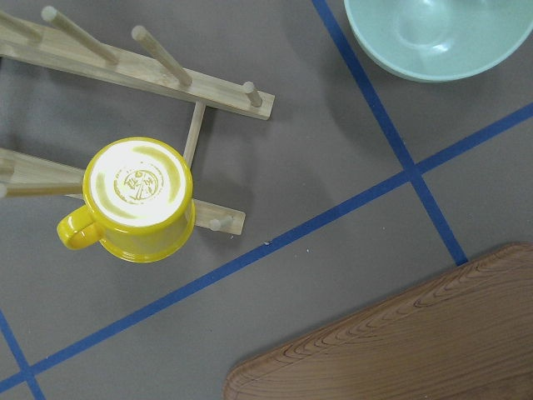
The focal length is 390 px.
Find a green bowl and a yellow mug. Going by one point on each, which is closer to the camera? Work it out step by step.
Green bowl: at (425, 41), depth ~ 31.0 cm
Yellow mug: at (137, 212), depth ~ 23.7 cm
Compare the depths: 23.7 < 31.0
Closer: yellow mug
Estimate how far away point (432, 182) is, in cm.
32.2
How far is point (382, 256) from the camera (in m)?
0.33
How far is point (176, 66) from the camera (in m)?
0.28
